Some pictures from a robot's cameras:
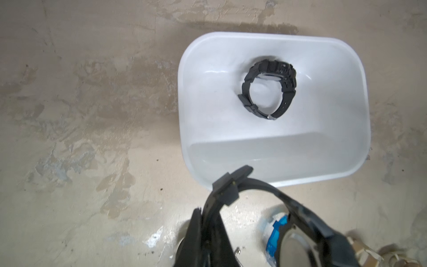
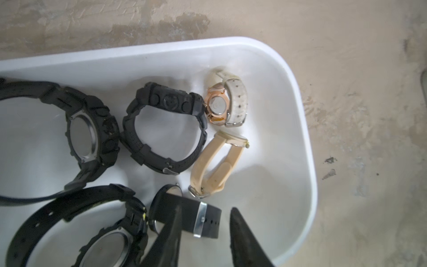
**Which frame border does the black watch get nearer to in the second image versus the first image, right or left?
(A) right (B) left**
(B) left

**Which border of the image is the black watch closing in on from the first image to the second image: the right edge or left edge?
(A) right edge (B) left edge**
(B) left edge

